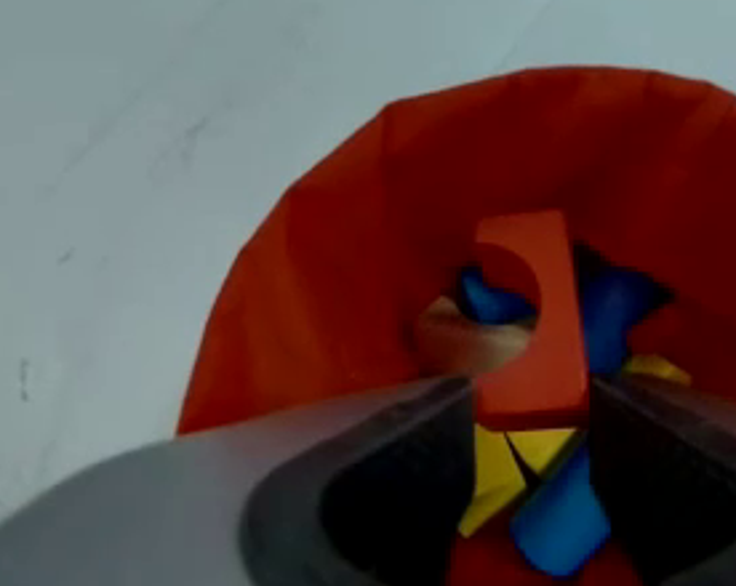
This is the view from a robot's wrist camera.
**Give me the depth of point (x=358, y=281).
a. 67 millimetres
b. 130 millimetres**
b

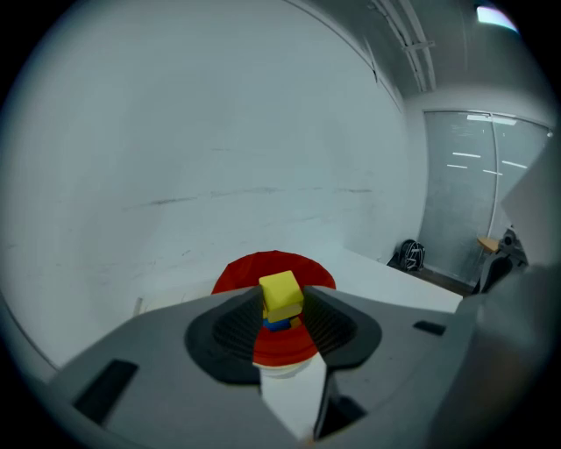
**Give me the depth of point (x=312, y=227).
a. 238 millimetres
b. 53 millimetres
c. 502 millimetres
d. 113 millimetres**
c

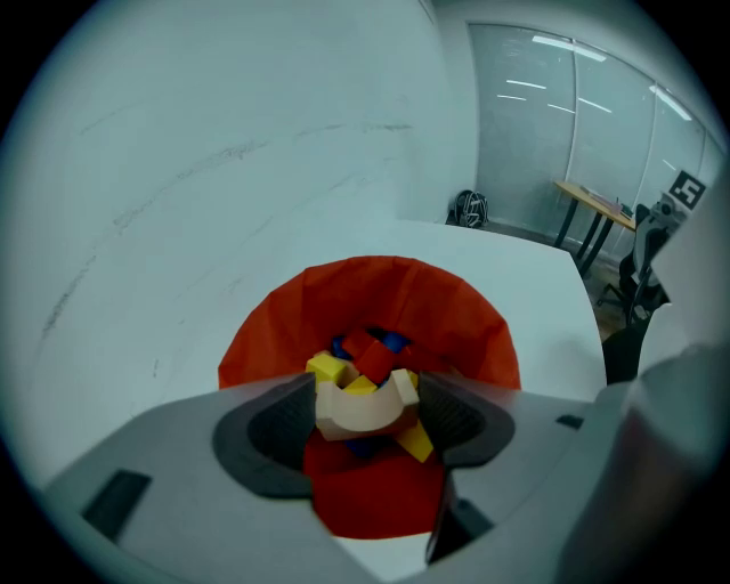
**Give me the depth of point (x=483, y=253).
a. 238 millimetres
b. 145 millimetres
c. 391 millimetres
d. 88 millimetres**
c

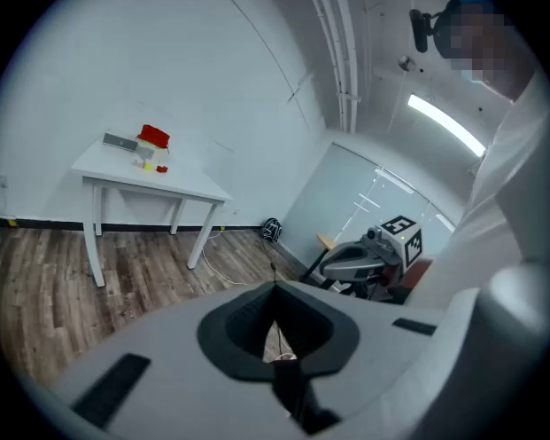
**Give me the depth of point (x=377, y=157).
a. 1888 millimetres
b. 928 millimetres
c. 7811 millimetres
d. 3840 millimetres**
a

